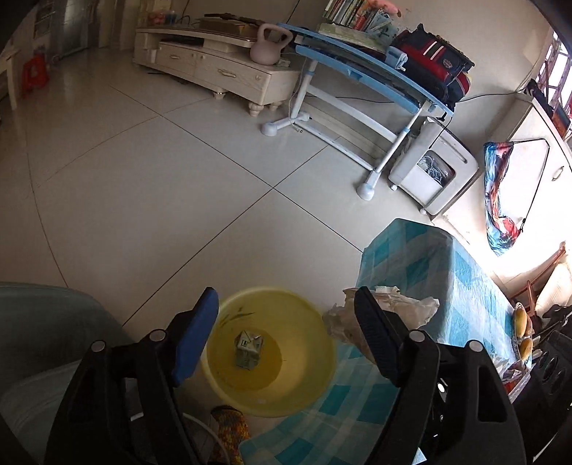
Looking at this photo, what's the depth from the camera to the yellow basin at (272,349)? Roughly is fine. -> 19 inches.
